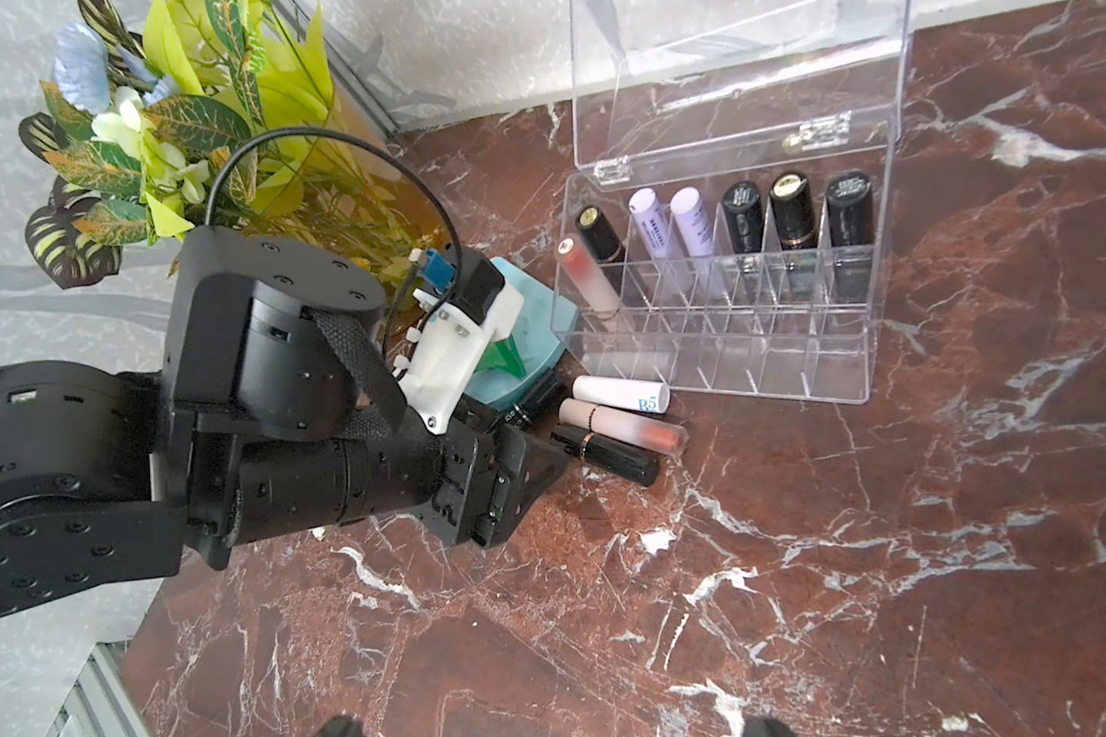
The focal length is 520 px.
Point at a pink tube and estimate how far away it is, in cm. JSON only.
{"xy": [656, 435], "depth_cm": 33.3}
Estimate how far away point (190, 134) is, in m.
0.389
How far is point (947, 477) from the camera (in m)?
0.261
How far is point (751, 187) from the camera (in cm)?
28.6
